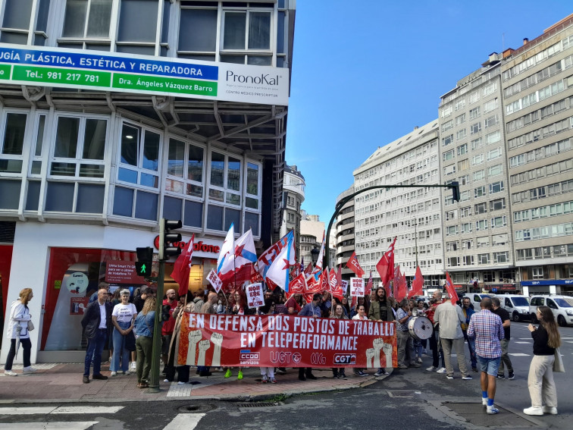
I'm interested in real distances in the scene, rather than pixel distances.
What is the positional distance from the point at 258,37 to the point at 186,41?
7.16 ft

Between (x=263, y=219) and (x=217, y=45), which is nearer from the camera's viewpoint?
(x=217, y=45)

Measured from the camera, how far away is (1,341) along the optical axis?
39.9ft

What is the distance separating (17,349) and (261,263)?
630 centimetres

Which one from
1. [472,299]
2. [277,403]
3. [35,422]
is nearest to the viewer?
[35,422]

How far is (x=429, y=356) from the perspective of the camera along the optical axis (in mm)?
14320

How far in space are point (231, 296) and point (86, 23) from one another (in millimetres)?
8821

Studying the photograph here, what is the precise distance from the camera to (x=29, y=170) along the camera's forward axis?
1212 centimetres

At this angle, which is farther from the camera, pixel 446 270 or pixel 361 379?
pixel 446 270

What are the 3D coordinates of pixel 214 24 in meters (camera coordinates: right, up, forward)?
(-2.22, 5.83, 13.91)

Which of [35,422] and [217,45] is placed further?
[217,45]

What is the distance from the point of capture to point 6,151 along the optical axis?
12.4 metres

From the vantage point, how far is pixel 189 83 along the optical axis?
12430mm

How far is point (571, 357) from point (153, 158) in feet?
44.7

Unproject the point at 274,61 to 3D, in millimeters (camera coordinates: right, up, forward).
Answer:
(-347, 4523, 13406)

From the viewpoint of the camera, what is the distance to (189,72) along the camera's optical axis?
41.0 feet

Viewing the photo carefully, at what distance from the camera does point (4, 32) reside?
41.3 ft

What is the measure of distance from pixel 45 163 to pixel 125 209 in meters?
2.38

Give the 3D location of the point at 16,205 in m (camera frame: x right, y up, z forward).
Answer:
(-7.13, 0.24, 11.98)

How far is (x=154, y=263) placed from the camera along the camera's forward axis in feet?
45.9

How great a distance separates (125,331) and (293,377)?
153 inches

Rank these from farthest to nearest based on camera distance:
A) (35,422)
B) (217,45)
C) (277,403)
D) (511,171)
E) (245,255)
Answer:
(511,171)
(217,45)
(245,255)
(277,403)
(35,422)

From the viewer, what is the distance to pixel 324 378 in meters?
10.2
